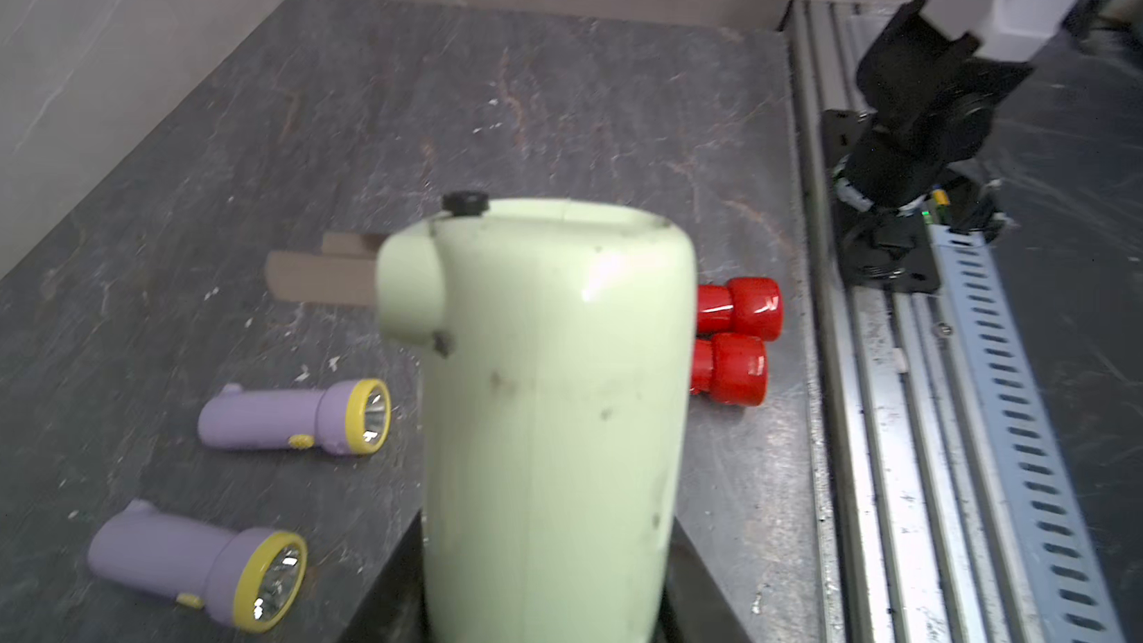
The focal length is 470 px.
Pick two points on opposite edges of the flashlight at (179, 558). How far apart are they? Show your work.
Physical size ≈ 12.7 cm
Edge pixels: (95, 536), (298, 590)
Apparent size = √((298 − 95)² + (590 − 536)²) = 210 px
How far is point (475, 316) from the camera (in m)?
0.053
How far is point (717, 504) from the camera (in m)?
0.299
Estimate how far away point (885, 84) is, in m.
0.328
